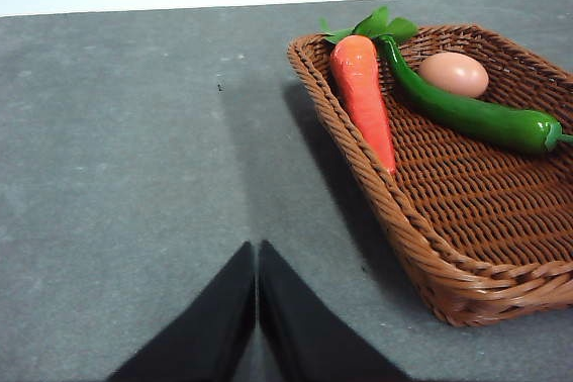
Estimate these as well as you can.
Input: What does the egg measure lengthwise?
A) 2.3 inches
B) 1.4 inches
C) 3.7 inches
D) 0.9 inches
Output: A
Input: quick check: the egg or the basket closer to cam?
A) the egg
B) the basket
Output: B
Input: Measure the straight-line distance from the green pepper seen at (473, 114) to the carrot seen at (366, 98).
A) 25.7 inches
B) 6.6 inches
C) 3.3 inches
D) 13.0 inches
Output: C
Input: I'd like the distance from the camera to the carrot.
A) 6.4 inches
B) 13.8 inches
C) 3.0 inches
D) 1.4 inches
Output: B
